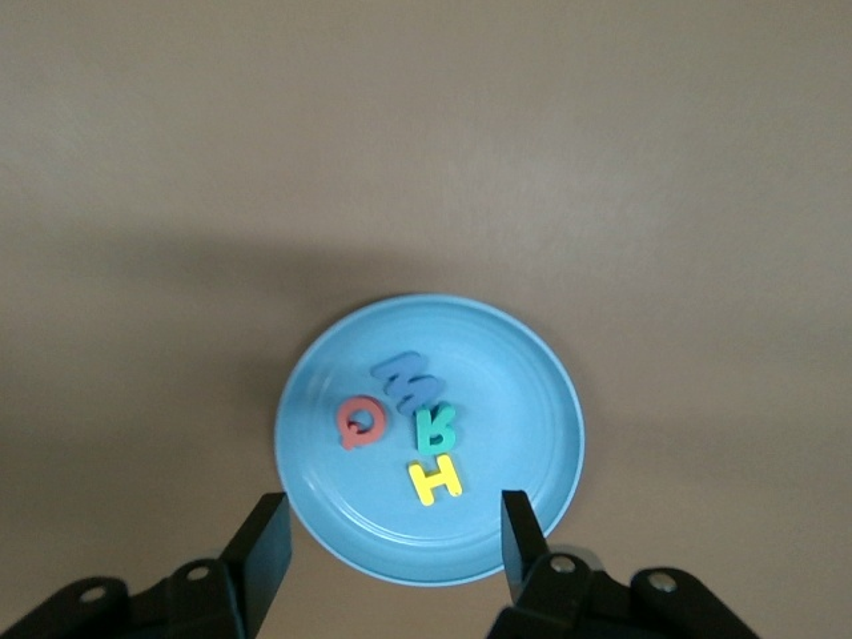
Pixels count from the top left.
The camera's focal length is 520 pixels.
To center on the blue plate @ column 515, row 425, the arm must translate right.
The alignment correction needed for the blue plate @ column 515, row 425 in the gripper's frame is 7.1 cm right and 3.1 cm down.
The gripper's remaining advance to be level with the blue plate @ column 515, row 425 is 18.0 cm.
